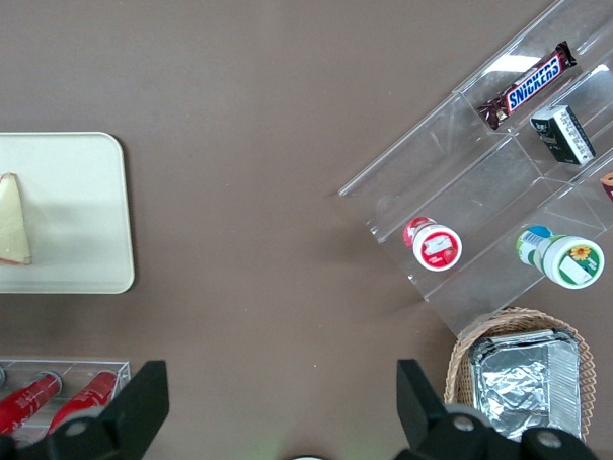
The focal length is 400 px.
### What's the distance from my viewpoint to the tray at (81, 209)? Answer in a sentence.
The tray at (81, 209) has a depth from the camera of 634 millimetres.

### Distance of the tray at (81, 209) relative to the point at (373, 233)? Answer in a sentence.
From the point at (373, 233) to the tray at (81, 209) it is 455 millimetres.

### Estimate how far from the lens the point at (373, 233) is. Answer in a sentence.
The estimated depth of the point at (373, 233) from the camera is 618 millimetres.

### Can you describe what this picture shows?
A brownish-grey table seen from above holds a pale tray with a wedge-shaped piece of food, clear plastic bins with snacks, small containers and red cans, and a wicker basket with a foil-wrapped item, with dark gripper fingers at the bottom edge.

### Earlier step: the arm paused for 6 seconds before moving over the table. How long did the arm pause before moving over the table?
It paused for 6 seconds.

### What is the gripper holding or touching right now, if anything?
Nothing that can be seen

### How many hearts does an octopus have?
An octopus has three hearts.

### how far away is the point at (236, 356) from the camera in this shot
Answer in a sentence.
The distance between the lens and the point at (236, 356) is 680 millimetres.

